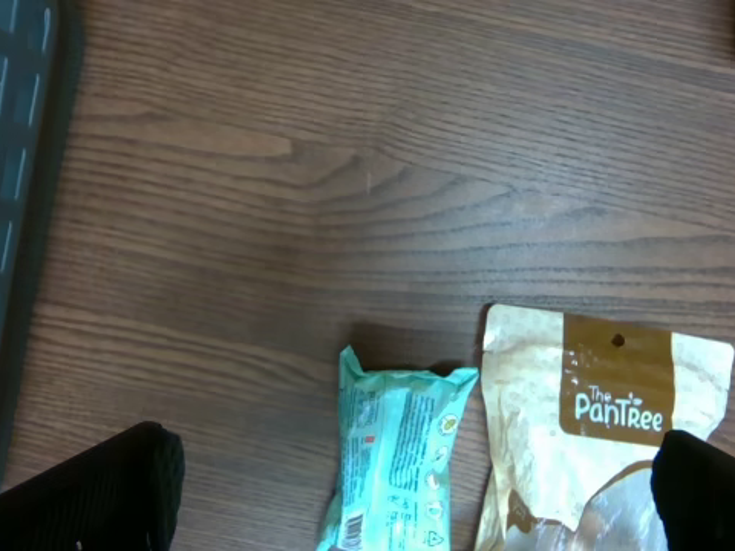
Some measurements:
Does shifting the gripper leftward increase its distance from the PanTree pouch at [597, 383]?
Yes
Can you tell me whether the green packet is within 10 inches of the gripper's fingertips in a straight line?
Yes
